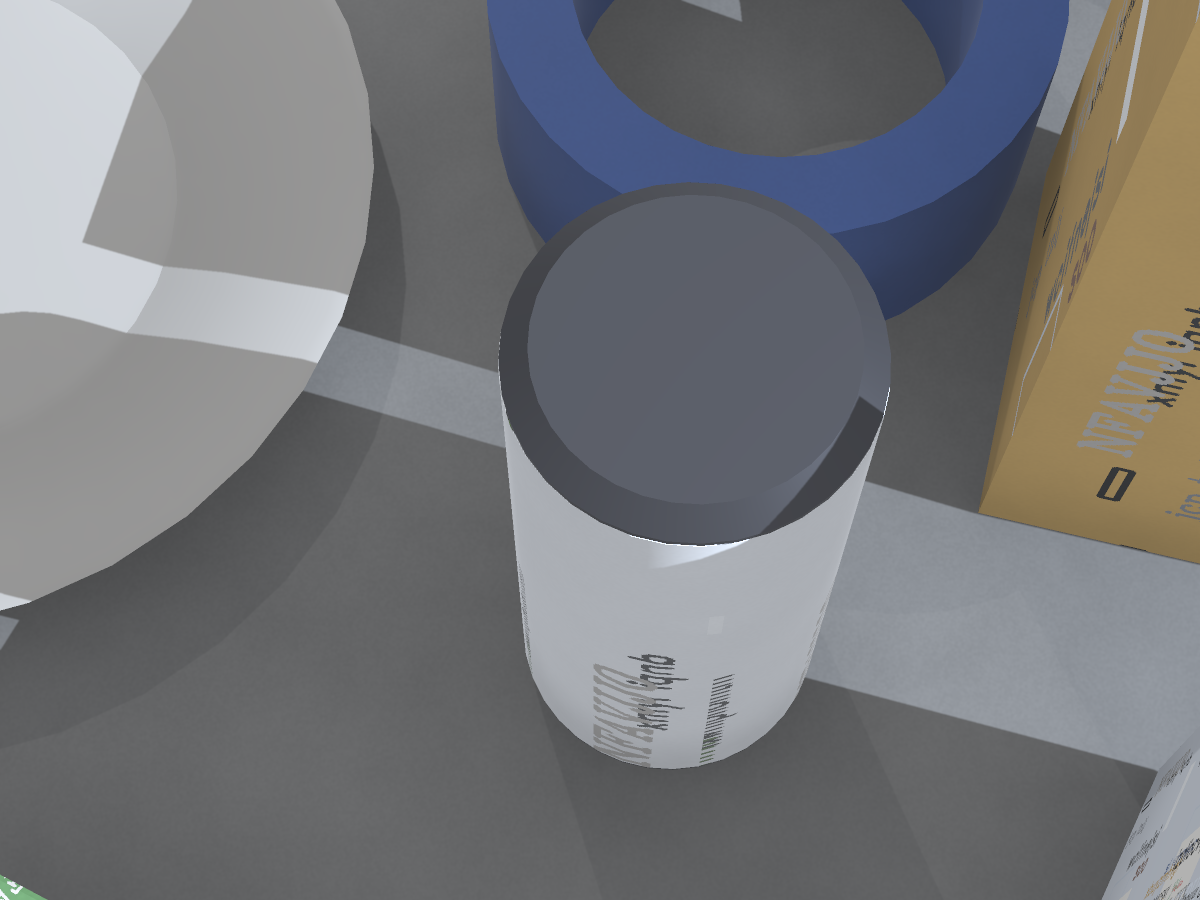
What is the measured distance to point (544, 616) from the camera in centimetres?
38.2

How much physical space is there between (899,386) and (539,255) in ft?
0.494

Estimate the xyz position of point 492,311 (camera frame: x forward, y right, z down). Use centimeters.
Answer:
(46.9, -2.1, -2.7)

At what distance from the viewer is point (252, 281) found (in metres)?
0.458

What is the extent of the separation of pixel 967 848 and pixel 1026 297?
105mm

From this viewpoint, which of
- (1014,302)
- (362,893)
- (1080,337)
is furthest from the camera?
(1014,302)

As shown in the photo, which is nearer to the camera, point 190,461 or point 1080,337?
point 1080,337

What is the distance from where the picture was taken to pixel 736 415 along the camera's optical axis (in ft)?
1.039

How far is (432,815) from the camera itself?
43.3cm

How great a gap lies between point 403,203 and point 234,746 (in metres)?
0.114

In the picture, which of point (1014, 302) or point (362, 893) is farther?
point (1014, 302)

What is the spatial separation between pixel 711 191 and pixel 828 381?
0.033 m

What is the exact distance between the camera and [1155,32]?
33.3 cm

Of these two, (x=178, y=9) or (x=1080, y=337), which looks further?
(x=178, y=9)

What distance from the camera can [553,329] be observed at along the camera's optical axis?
321 millimetres

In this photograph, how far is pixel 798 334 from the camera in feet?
1.052

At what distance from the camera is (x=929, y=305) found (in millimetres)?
469

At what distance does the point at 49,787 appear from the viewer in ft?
1.426

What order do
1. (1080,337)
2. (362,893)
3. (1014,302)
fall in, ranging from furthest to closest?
(1014,302) → (362,893) → (1080,337)

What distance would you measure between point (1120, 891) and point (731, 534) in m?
0.131

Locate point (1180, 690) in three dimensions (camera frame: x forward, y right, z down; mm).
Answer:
(442, 107, 44)

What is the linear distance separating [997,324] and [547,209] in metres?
0.091

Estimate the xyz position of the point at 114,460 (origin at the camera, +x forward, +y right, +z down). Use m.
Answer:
(0.445, -0.090, 0.002)
